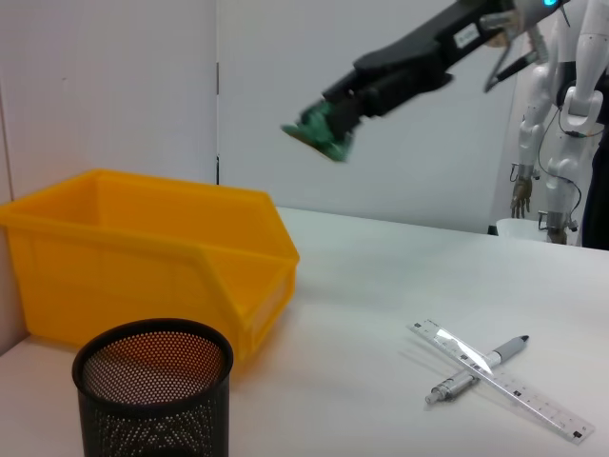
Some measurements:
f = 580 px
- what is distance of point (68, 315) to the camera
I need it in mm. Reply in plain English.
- Estimated at 485 millimeters.
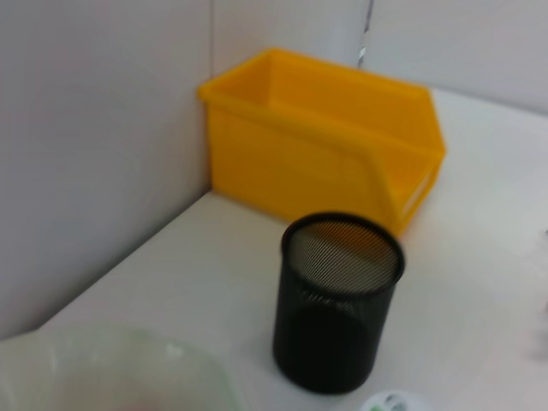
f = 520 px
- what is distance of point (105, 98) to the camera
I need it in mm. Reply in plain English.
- Estimated at 401 millimeters.
